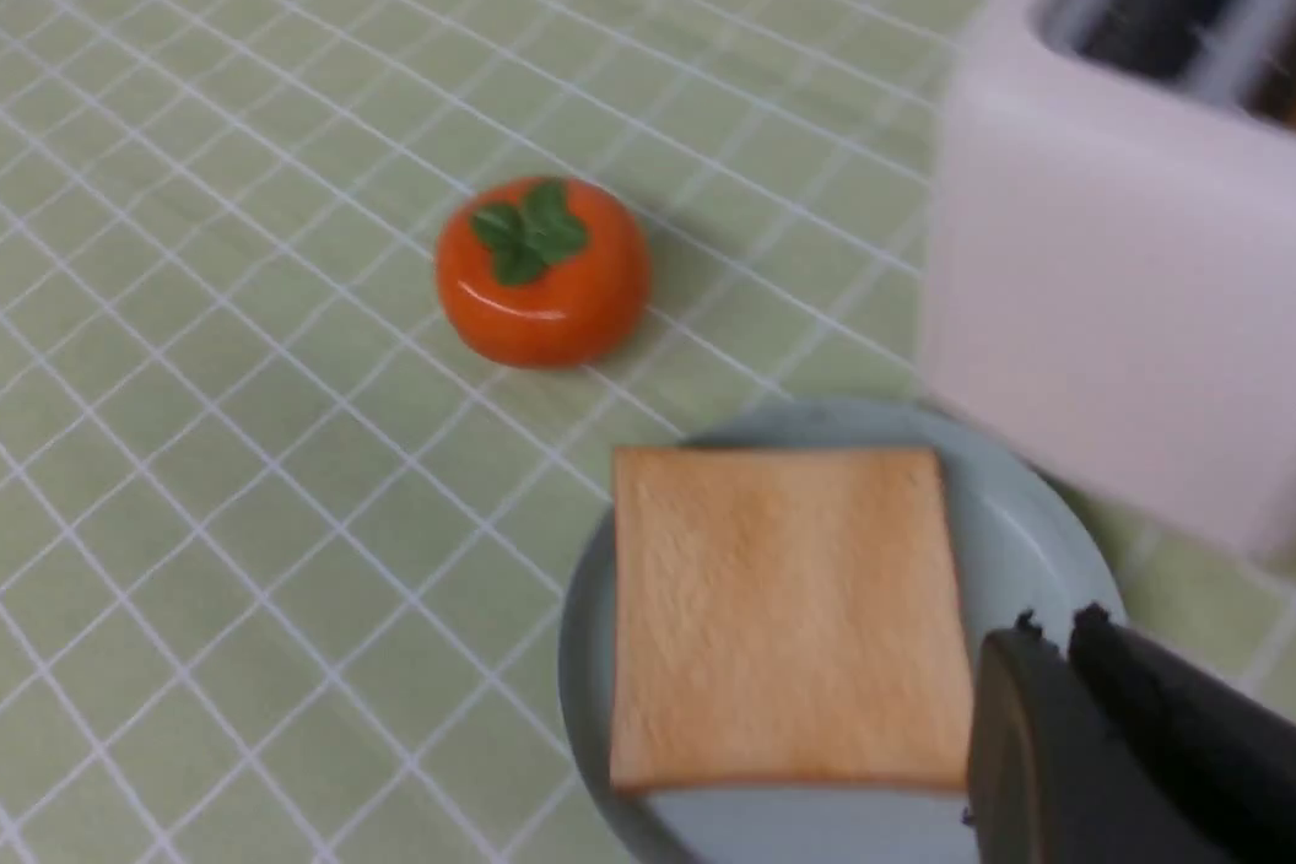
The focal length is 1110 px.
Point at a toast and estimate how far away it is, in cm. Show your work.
Position in the image: (794, 671)
Edges: (616, 620), (960, 621)
Apparent size = √((960 - 616)² + (621 - 620)²) = 344 px
Physical size ≈ 11.3 cm
Depth = focal length · physical size / apparent size = 1110 · 11.3 / 344 = 36.5 cm
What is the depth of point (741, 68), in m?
0.570
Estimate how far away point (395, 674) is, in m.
0.423
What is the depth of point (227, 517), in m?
0.480
